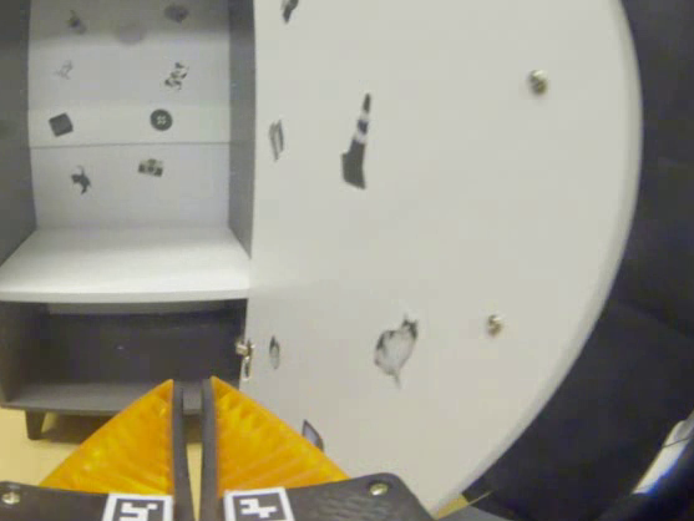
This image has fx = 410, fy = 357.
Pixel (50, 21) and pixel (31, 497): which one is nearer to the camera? pixel (31, 497)
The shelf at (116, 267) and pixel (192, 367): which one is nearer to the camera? the shelf at (116, 267)
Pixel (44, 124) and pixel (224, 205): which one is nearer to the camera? pixel (44, 124)
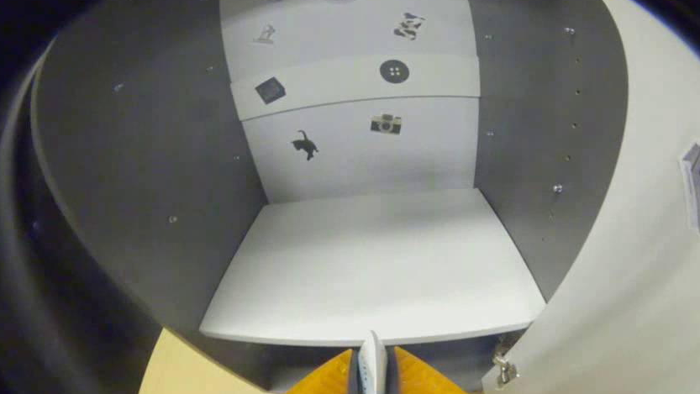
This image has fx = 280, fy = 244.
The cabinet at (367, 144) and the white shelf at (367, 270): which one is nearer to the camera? the white shelf
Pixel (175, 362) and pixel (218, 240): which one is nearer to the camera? pixel (218, 240)
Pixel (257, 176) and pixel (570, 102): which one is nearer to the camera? pixel (570, 102)
